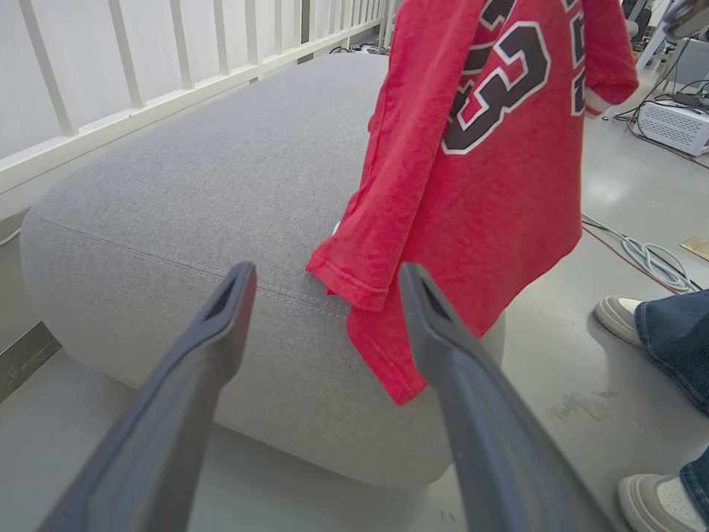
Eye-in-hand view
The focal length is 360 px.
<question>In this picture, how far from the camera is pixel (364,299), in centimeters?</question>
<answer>25 centimeters</answer>
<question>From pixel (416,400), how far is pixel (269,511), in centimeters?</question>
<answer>30 centimeters</answer>
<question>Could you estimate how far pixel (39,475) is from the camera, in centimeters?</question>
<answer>42 centimeters</answer>
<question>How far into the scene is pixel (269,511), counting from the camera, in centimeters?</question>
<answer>45 centimeters</answer>
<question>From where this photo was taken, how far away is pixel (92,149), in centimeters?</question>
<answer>65 centimeters</answer>
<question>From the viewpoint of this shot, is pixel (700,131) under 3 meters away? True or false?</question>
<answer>true</answer>
